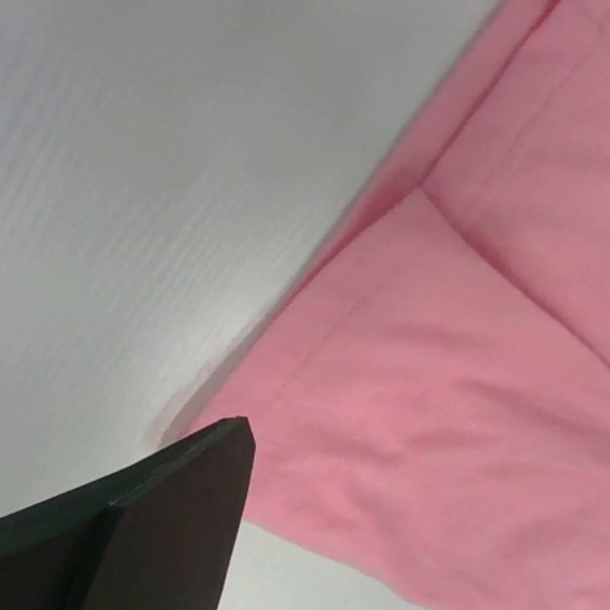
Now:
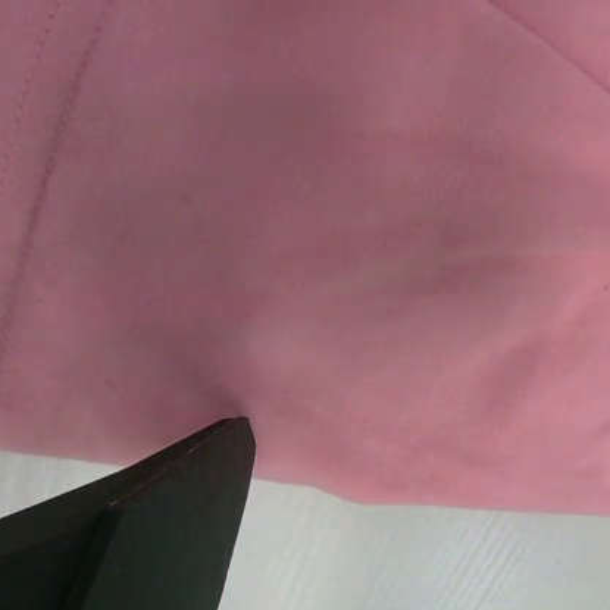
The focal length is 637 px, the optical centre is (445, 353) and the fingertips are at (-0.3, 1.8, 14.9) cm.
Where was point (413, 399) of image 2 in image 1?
[461, 538]
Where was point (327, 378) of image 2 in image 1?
[414, 512]
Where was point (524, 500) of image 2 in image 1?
out of view
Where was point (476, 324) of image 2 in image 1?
[513, 501]
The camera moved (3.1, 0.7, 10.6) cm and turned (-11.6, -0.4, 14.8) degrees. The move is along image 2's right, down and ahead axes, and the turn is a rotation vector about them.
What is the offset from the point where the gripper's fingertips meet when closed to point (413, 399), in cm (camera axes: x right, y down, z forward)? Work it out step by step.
Match in image 1: (461, 538)
Lens distortion: small
Corrected for the turn = (461, 538) rotated by (11.6, 0.4, -14.8) degrees = (494, 395)
Parallax in x = 494 - 413 = 81 px
Pixels from centre = 494 - 445 = 49 px
Depth = (focal length × move right - pixels from centre × move ahead) / parallax = (637 × 3.1 - 49 × 10.6) / 81 = (1974.7 - 519.4) / 81 = 1455.3 / 81 = 18.0 cm
Right of the camera = (x - centre x) × depth / focal length = (413 - 445) × 18.0 / 637 = -0.9 cm
Down from the camera = (y - centre y) × depth / focal length = (399 - 353) × 18.0 / 637 = 1.3 cm
Offset = (right, down, depth) - fingertips = (-0.9, 1.3, 18.0) - (-0.3, 1.8, 14.9) = (-0.6, -0.5, 3.1) cm
Between the fingers? no
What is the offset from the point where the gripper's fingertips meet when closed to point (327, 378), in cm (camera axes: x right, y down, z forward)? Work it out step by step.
Match in image 1: (414, 512)
Lens distortion: small
Corrected for the turn = (414, 512) rotated by (11.6, 0.4, -14.8) degrees = (443, 383)
Parallax in x = 443 - 327 = 116 px
Pixels from centre = 443 - 445 = -2 px
Depth = (focal length × move right - pixels from centre × move ahead) / parallax = (637 × 3.1 - (-2) × 10.6) / 116 = (1974.7 - (-21.2)) / 116 = 1995.9 / 116 = 17.2 cm
Right of the camera = (x - centre x) × depth / focal length = (327 - 445) × 17.2 / 637 = -3.2 cm
Down from the camera = (y - centre y) × depth / focal length = (378 - 353) × 17.2 / 637 = 0.7 cm
Offset = (right, down, depth) - fingertips = (-3.2, 0.7, 17.2) - (-0.3, 1.8, 14.9) = (-2.9, -1.1, 2.3) cm
Between the fingers? no
